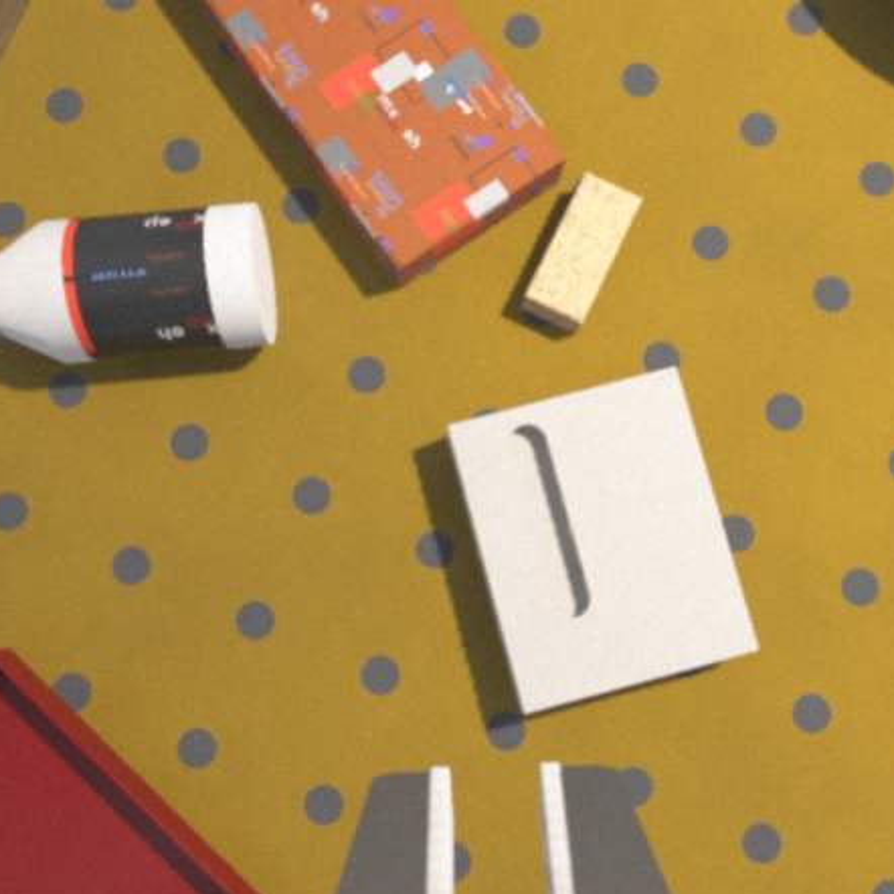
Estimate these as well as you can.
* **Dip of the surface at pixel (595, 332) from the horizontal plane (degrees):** 0 degrees
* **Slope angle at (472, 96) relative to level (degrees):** 0 degrees
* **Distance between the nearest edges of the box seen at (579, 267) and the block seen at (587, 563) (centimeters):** 2.5 cm
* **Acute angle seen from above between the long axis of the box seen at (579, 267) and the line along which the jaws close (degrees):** 62 degrees
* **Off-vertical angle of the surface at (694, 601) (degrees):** 90 degrees
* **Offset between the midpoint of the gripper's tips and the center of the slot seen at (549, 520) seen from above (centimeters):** 5.9 cm
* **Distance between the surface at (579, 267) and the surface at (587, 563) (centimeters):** 10.8 cm
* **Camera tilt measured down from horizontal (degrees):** 81 degrees
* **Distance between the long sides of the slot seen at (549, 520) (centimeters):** 1.4 cm
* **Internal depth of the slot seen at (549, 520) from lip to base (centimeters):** 0.9 cm
